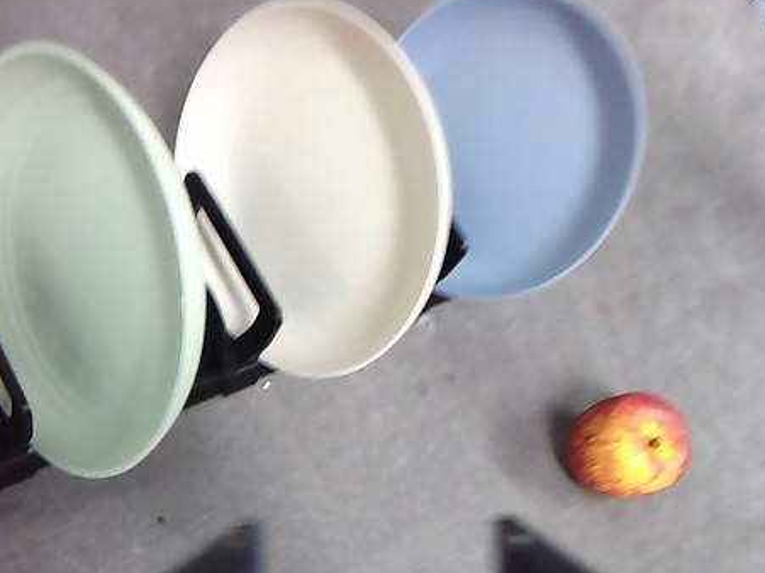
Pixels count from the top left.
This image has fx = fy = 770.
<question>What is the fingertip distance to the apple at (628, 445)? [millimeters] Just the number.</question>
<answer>404</answer>
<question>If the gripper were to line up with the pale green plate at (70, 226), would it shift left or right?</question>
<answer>left</answer>
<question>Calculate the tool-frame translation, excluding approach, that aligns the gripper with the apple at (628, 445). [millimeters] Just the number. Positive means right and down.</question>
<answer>(163, 139)</answer>
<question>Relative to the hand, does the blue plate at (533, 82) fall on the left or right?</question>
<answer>right</answer>
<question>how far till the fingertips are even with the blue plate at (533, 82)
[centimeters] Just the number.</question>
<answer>42.6</answer>
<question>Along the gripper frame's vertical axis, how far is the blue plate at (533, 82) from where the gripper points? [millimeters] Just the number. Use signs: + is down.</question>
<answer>-82</answer>
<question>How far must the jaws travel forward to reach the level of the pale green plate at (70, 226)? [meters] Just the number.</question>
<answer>0.278</answer>
